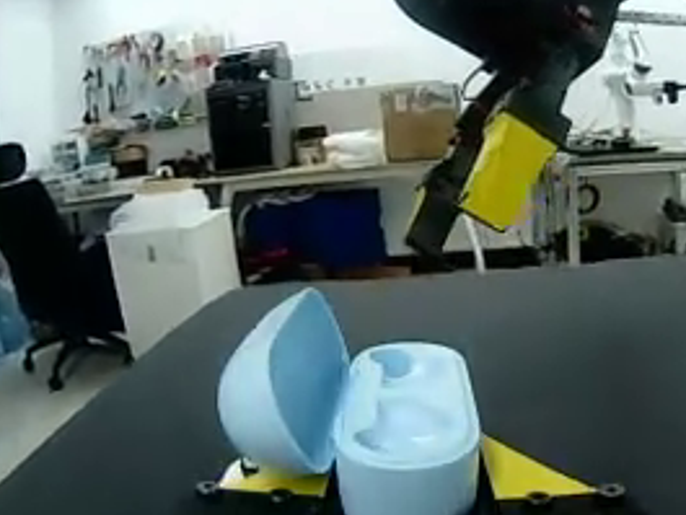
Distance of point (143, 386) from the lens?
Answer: 443 mm
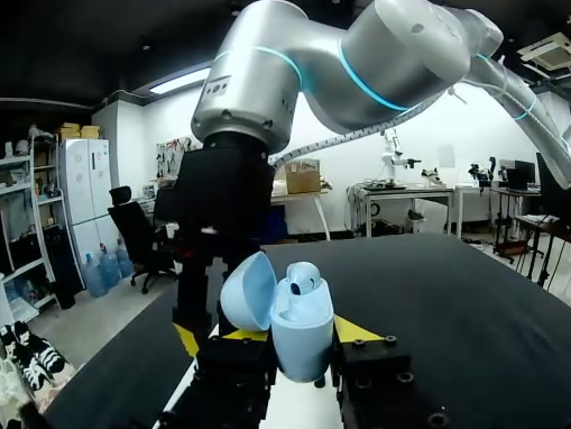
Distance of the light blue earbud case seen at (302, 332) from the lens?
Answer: 80 mm
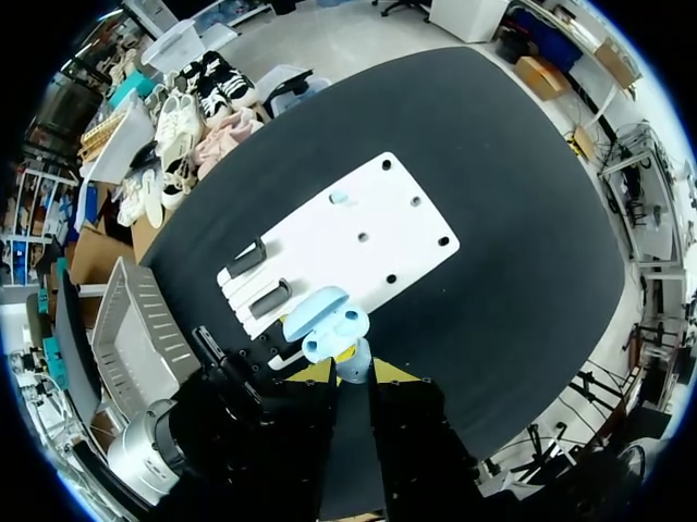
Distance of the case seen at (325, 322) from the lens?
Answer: 144 mm
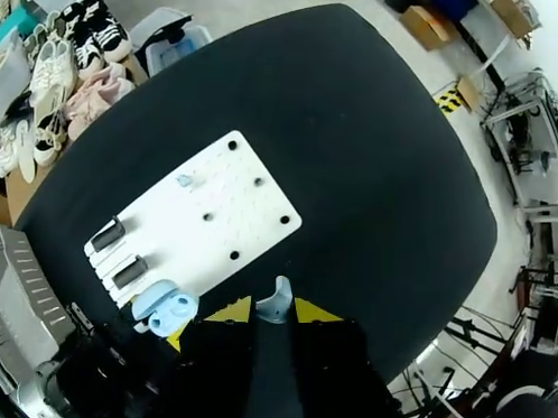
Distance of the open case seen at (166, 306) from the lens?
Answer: 162 mm
